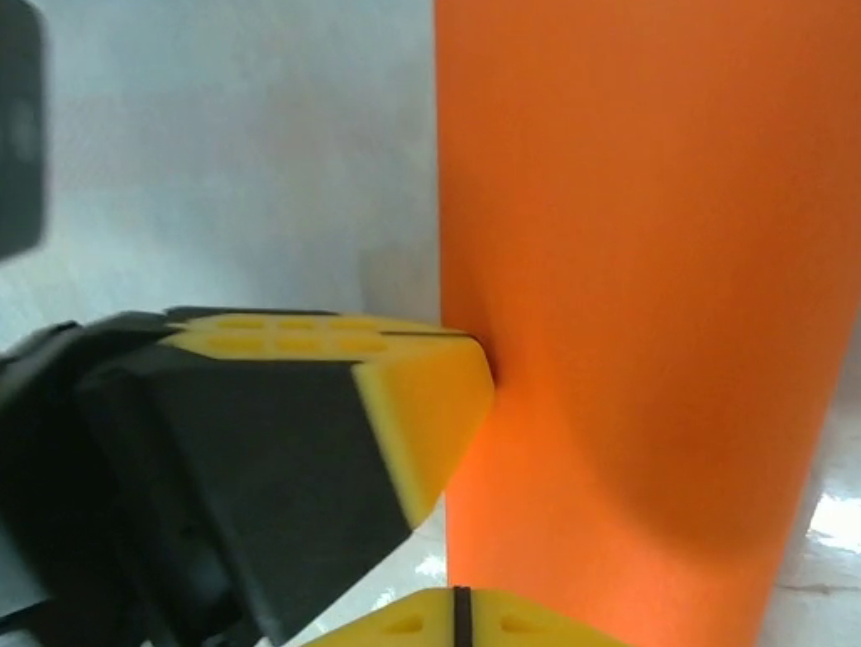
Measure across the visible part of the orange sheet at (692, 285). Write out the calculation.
Physical span ≈ 8.2 cm
Edges: (443, 210), (848, 333)
Span in pixels = sqrt((848 - 443)^2 + (333 - 210)^2) = 423 px
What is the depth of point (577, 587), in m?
0.156
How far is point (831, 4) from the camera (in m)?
0.090
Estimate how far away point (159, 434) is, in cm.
11.3
